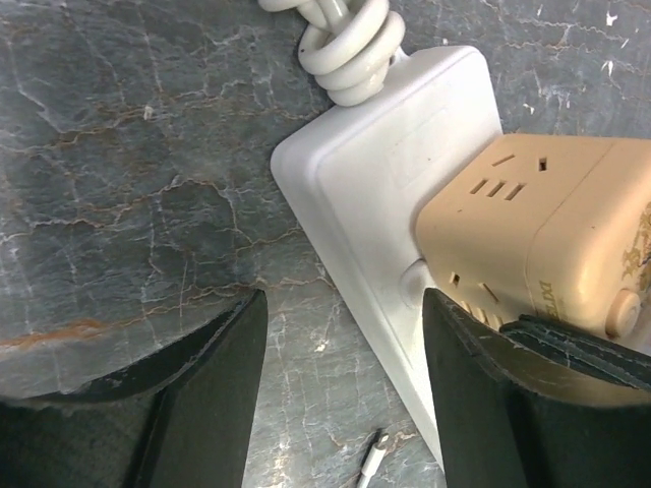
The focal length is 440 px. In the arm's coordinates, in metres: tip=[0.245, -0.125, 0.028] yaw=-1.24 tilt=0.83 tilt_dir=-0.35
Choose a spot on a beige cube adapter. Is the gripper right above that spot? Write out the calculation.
Beige cube adapter: pixel (552, 226)
Going straight down, the gripper lands at: (311, 282)
Gap right in the image ≈ 0.026 m
Gap up in the image ≈ 0.032 m
Image right, in the arm's axes = (cos(yaw), sin(yaw)) = (cos(-1.24), sin(-1.24)) = (0.325, -0.946)
Image up, in the arm's axes = (-sin(yaw), cos(yaw)) = (0.946, 0.325)
Move = gap right · image right + gap up · image up = 0.026 · (0.325, -0.946) + 0.032 · (0.946, 0.325) = (0.039, -0.014) m
New position = tip + move = (0.245, -0.125) + (0.039, -0.014) = (0.284, -0.139) m
Length of the move = √(0.039² + (-0.014)²) = 0.041 m
Lined up (within 0.02 m)? 0.041 ≥ 0.02, so no
